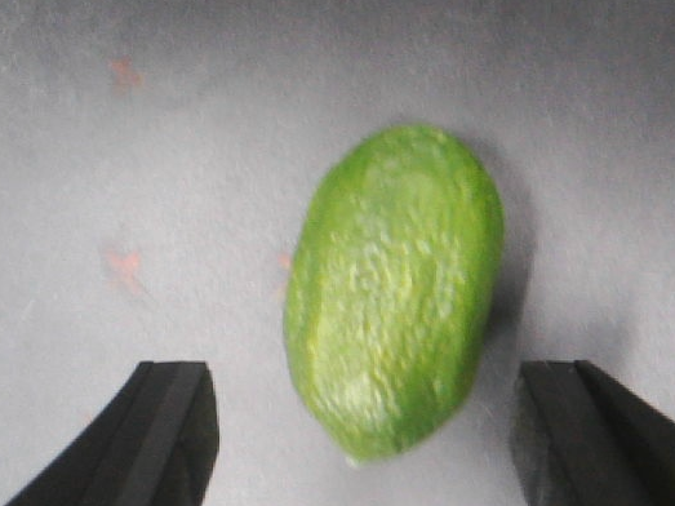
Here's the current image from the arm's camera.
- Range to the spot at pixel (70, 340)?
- ~8.1 in.
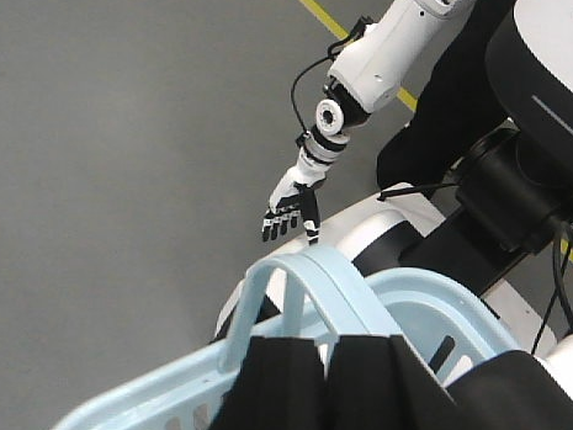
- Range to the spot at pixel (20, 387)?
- ~41.8 in.
